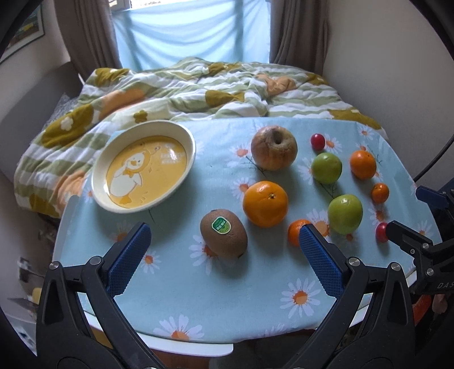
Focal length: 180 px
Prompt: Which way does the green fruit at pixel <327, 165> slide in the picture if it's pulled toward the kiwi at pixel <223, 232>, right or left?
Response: left

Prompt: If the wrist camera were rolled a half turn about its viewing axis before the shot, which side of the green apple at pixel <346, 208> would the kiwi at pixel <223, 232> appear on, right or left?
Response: right

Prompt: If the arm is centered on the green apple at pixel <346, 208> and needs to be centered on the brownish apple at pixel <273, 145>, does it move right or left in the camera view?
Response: left

